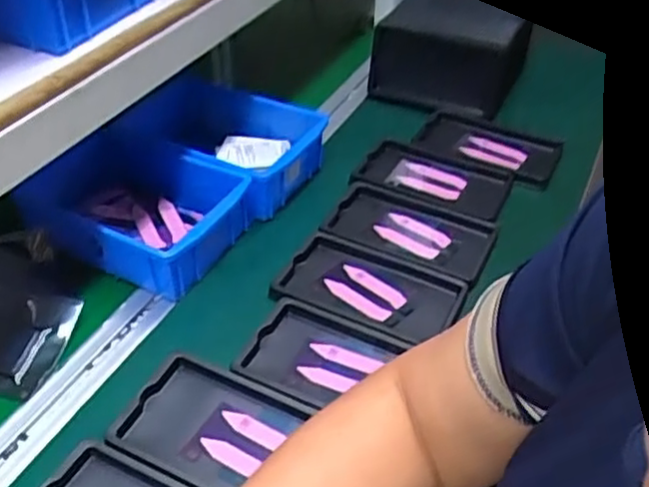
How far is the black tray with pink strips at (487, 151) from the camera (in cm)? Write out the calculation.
Endpoints: (422, 127), (556, 167)
Actual size ≈ 16.6 cm
Apparent size = sqrt((556 - 422)^2 + (167 - 127)^2) = 140 px
Focal length ≈ 690 px
Depth = focal length * actual size / apparent size = 690 * 16.6 / 140 = 81.8 cm
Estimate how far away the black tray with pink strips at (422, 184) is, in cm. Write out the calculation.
Endpoints: (365, 159), (504, 202)
Actual size ≈ 16.4 cm
Apparent size = sqrt((504 - 365)^2 + (202 - 159)^2) = 145 px
Depth = focal length * actual size / apparent size = 690 * 16.4 / 145 = 78.0 cm
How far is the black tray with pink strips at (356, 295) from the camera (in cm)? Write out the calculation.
Endpoints: (290, 262), (456, 318)
Actual size ≈ 16.2 cm
Apparent size = sqrt((456 - 290)^2 + (318 - 262)^2) = 175 px
Depth = focal length * actual size / apparent size = 690 * 16.2 / 175 = 63.9 cm
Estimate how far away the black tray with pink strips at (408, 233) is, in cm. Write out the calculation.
Endpoints: (339, 203), (488, 258)
Actual size ≈ 16.2 cm
Apparent size = sqrt((488 - 339)^2 + (258 - 203)^2) = 159 px
Depth = focal length * actual size / apparent size = 690 * 16.2 / 159 = 70.3 cm
